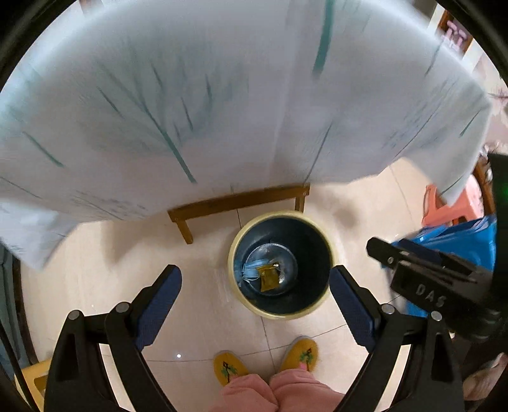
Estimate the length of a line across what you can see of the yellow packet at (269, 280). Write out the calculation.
True size ≈ 8.4 cm
Endpoints: (266, 264), (271, 290)
Size in pixels = sqrt((271 - 266)^2 + (290 - 264)^2) = 26 px
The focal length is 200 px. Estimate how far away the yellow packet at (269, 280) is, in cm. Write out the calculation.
Distance = focal length * true size / size in pixels = 200 * 8.4 / 26 = 64.6 cm
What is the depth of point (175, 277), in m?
0.101
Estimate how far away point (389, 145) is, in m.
0.145
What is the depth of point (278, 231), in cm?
51.9
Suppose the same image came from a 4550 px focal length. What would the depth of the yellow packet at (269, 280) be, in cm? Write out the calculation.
Distance = focal length * true size / size in pixels = 4550 * 8.4 / 26 = 1470.0 cm
